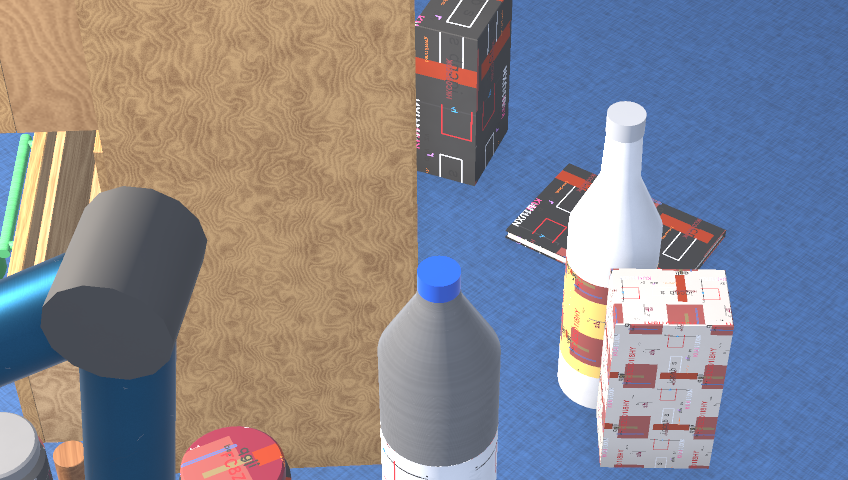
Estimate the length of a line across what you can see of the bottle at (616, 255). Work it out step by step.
Actual span ≈ 7.3 cm
Edges: (567, 250), (658, 260)
Span in the image = √((658 - 567)² + (260 - 250)²) = 92 px
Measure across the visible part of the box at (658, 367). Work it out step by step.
Actual span ≈ 10.1 cm
Edges: (601, 362), (725, 374)
Span in the image = √((725 - 601)² + (374 - 362)²) = 125 px
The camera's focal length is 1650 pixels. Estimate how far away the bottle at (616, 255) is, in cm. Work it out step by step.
Distance = focal length · actual span / span in the image = 1650 · 7.3 / 92 = 130.9 cm
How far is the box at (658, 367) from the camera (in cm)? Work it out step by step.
Distance = focal length · actual span / span in the image = 1650 · 10.1 / 125 = 133.3 cm
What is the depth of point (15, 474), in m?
1.237
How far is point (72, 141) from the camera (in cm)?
152.9
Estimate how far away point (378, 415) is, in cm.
134.9
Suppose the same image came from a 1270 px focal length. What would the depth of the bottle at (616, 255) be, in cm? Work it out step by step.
Distance = focal length · actual span / span in the image = 1270 · 7.3 / 92 = 100.8 cm
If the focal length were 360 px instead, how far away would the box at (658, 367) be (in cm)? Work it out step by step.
Distance = focal length · actual span / span in the image = 360 · 10.1 / 125 = 29.1 cm
